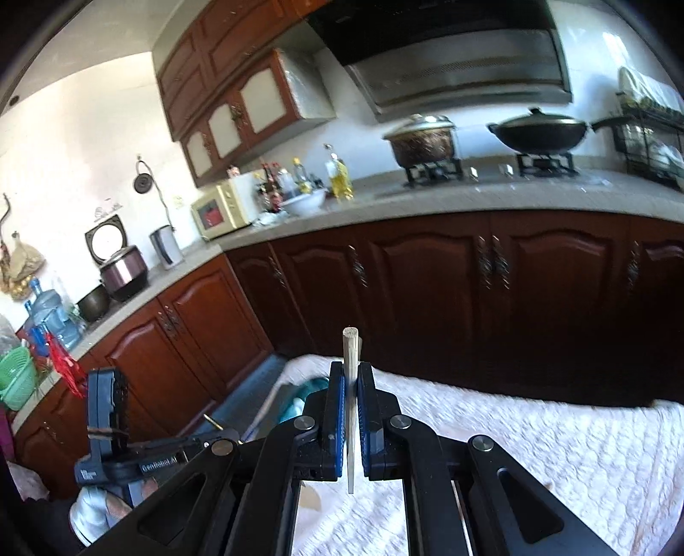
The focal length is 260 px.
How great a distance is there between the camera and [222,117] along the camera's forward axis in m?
1.075

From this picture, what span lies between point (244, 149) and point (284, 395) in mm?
1238

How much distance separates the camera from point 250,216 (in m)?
1.324

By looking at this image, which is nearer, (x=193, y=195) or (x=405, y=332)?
(x=405, y=332)

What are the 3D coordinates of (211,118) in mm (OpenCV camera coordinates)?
(-772, -1082, 1113)

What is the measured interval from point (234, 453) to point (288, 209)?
0.957m

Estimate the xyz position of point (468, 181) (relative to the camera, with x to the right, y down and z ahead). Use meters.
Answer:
(0.337, -0.333, 0.606)

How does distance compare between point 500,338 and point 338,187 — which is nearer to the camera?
point 500,338

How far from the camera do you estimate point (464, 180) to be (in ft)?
2.057

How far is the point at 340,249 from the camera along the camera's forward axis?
2.775 feet

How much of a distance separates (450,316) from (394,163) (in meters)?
0.782

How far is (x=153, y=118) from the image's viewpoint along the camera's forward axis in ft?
3.660

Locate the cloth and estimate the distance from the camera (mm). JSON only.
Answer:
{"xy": [535, 449], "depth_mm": 253}

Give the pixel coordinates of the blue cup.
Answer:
[299, 401]

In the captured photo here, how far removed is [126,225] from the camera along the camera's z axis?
3.779 feet

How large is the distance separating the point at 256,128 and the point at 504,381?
1.519 metres

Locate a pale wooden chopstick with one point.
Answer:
[350,410]

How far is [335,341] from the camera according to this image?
1147 mm

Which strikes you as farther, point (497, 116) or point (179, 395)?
point (179, 395)

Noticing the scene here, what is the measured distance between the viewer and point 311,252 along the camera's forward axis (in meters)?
0.923
